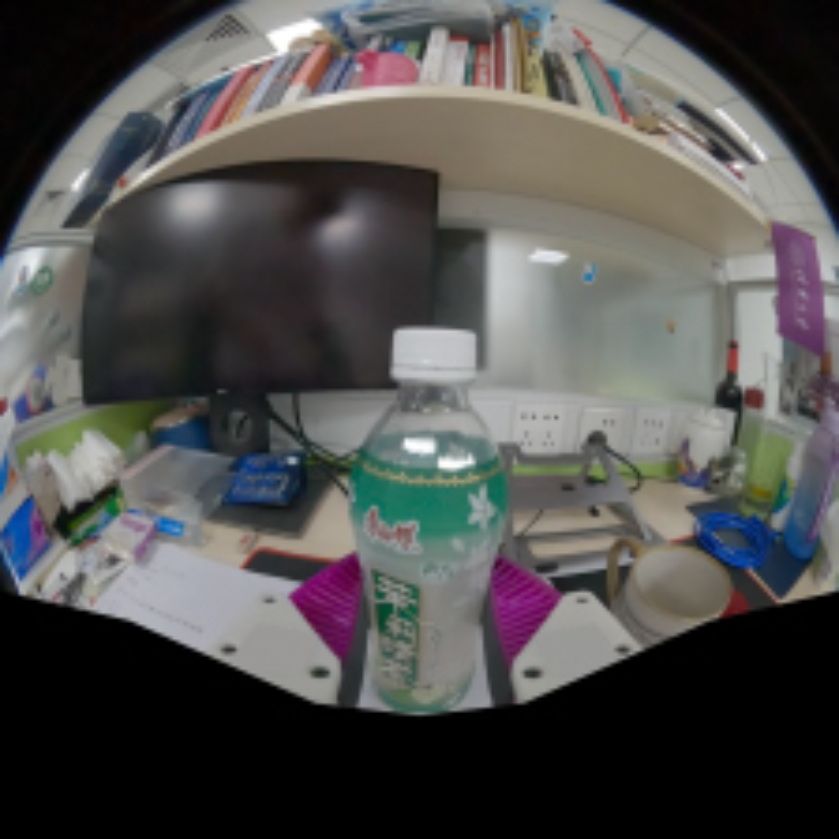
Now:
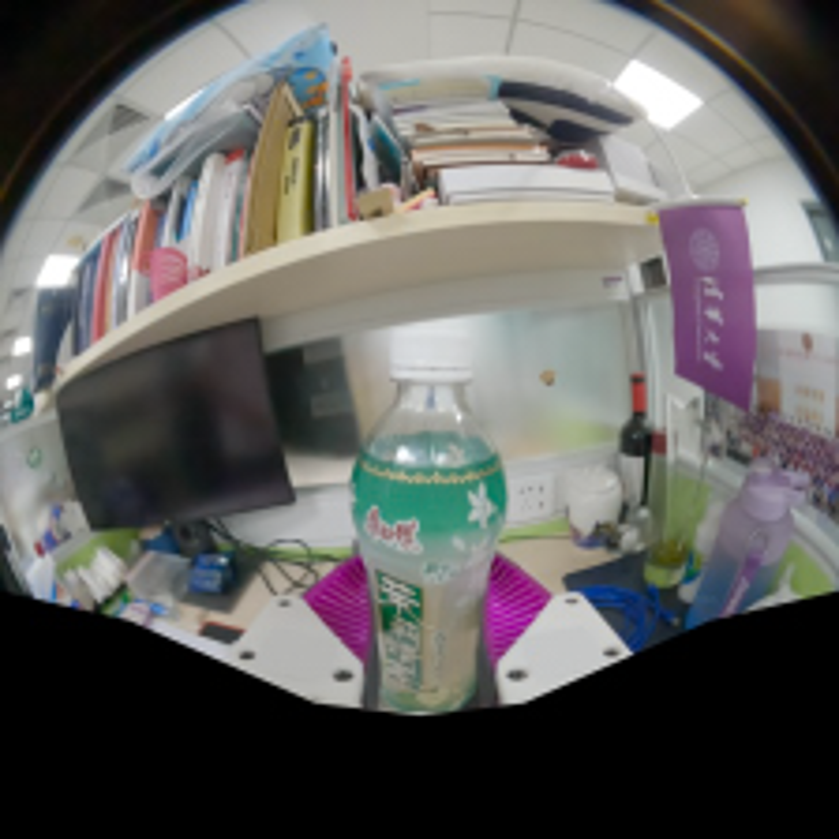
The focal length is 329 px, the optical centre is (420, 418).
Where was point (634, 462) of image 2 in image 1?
[729, 414]
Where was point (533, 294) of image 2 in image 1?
[668, 251]
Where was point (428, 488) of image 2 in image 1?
moved
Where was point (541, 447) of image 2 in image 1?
[658, 387]
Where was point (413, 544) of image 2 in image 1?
moved
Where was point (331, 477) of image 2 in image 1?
hidden
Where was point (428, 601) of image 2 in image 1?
moved
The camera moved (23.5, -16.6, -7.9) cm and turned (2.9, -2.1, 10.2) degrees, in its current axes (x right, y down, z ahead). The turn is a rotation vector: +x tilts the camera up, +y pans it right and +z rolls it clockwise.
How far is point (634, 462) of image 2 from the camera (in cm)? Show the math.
In image 1: (729, 414)
Lens distortion: too large to triangulate
Depth ≈ 46.0 cm
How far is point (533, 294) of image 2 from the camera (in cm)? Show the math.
In image 1: (668, 251)
Lens distortion: too large to triangulate
Depth ≈ 49.6 cm
